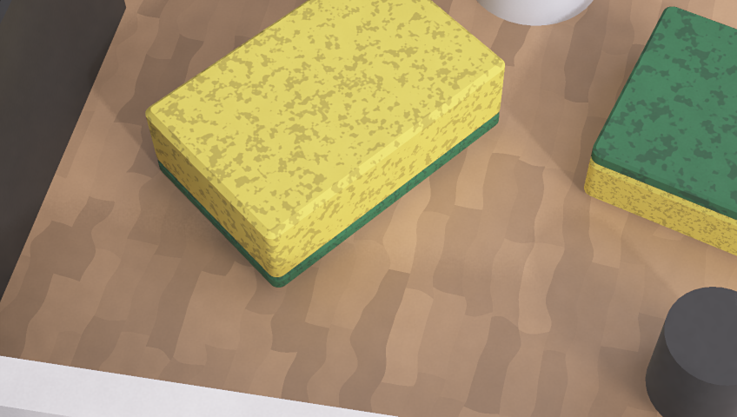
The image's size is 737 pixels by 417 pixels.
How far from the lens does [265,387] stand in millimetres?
420

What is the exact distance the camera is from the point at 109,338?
42.9 centimetres

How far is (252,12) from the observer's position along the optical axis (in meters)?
0.500

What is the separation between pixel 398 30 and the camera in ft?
1.479

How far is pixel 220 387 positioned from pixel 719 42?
0.203 m

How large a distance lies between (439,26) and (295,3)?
7.4 centimetres

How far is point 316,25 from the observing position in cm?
45.2

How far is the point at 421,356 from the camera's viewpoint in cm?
42.4

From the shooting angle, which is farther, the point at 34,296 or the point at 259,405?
the point at 34,296

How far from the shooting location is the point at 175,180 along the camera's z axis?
455mm

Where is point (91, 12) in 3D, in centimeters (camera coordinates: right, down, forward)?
(-9.6, -6.8, 46.8)

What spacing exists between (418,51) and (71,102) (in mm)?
122

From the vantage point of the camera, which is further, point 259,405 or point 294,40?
point 294,40

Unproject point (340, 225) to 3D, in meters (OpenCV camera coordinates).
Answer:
(-0.009, 0.005, 0.436)

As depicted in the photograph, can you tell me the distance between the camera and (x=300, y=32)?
451 millimetres

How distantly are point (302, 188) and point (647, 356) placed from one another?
0.121 m

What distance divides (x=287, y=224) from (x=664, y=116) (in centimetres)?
13.0

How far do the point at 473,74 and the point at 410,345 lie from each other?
91 millimetres

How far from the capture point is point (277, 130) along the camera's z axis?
1.410 feet

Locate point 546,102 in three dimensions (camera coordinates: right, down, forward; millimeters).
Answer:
(63, -38, 476)
